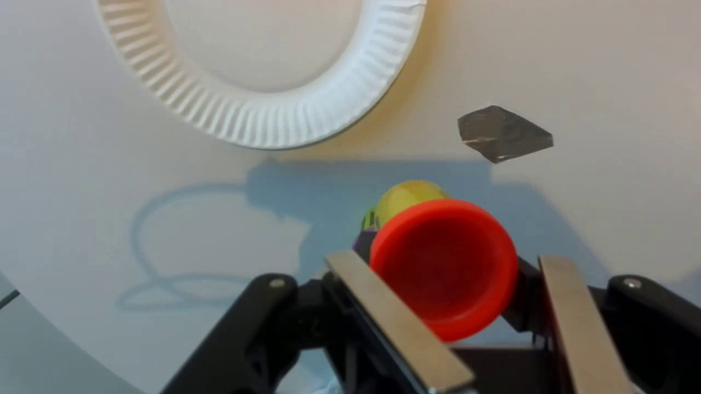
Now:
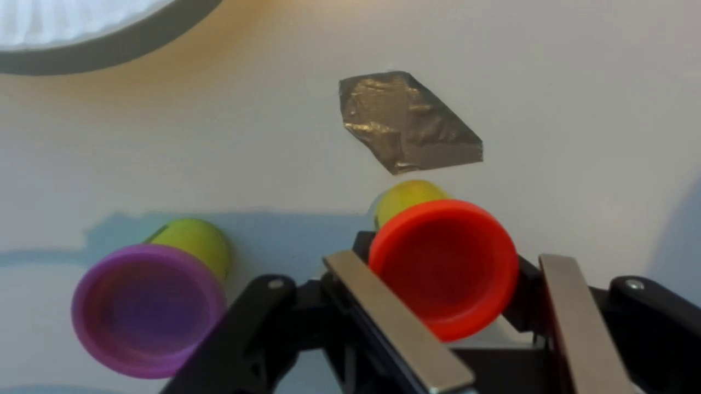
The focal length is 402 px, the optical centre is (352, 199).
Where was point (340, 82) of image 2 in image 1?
[458, 119]
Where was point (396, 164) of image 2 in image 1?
[497, 157]
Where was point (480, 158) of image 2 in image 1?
[551, 145]
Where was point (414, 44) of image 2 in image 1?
[500, 88]
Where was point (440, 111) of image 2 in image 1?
[521, 122]
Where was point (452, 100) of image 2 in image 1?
[528, 115]
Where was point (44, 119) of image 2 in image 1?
[307, 166]
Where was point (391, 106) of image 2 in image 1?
[490, 125]
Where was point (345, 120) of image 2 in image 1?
[463, 139]
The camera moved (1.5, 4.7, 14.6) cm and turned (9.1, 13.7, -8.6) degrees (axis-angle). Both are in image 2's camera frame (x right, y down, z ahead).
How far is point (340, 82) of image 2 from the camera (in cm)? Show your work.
Same point in image 1: (458, 119)
Lens distortion: small
With the camera's turn undone = (458, 119) rotated by (-9.1, -13.7, 8.6) degrees = (364, 194)
Parallax in y = 194 - 82 = 112 px
Pixels from centre = 194 - 199 = -5 px
Depth = (focal length × move down - pixels from centre × move ahead) / parallax = (402 × 4.7 - (-5) × 14.6) / 112 = (1889.4 - (-73)) / 112 = 1962.4 / 112 = 17.5 cm
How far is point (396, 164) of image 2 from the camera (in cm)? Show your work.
Same point in image 1: (497, 157)
Lens distortion: small
With the camera's turn undone = (497, 157) rotated by (-9.1, -13.7, 8.6) degrees = (395, 236)
Parallax in y = 236 - 164 = 72 px
Pixels from centre = 236 - 199 = 37 px
Depth = (focal length × move down - pixels from centre × move ahead) / parallax = (402 × 4.7 - 37 × 14.6) / 72 = (1889.4 - 540.2) / 72 = 1349.2 / 72 = 18.7 cm
